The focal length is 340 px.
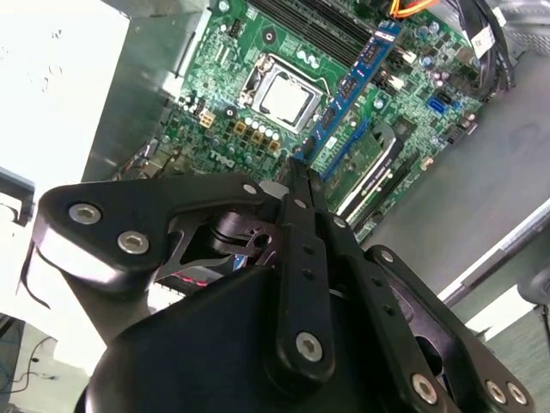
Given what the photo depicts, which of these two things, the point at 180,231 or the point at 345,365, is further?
the point at 180,231

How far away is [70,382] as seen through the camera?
73.26 inches

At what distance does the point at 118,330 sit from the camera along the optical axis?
0.07 meters

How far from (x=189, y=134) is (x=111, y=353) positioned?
299mm

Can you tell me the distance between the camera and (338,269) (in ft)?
0.35

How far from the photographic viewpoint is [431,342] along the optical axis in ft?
0.33

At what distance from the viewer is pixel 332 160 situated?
1.110 ft

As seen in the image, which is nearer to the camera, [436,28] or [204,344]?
[204,344]

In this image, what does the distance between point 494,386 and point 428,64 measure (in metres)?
0.27

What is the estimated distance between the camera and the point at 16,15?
0.518 feet

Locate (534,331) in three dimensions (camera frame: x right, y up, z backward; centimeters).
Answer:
(135.9, -66.8, -175.7)

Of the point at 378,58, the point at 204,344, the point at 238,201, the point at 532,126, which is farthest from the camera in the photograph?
the point at 532,126

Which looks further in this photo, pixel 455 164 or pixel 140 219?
pixel 455 164

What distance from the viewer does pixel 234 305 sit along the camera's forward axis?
75mm

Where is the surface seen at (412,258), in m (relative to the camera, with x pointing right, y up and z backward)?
(0.124, -0.049, -0.305)

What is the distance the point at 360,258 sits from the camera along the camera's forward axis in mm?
106

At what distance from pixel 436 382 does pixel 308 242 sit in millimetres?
46

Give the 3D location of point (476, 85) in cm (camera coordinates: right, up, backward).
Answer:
(15.9, 9.3, -26.4)

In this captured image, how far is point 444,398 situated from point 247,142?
292 millimetres

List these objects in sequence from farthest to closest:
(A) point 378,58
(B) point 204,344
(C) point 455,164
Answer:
(C) point 455,164, (A) point 378,58, (B) point 204,344

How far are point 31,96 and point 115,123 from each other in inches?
1.81

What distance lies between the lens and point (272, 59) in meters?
0.29

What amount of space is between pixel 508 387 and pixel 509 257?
0.461 ft
